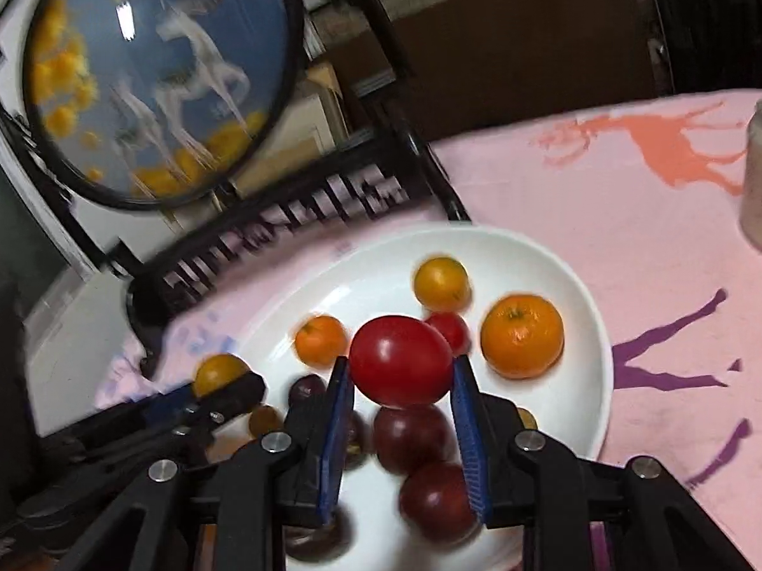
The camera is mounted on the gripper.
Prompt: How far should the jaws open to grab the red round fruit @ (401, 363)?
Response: 3.2 cm

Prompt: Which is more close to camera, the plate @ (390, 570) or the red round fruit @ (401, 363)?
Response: the red round fruit

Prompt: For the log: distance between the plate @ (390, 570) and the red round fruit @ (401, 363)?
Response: 11.7 cm

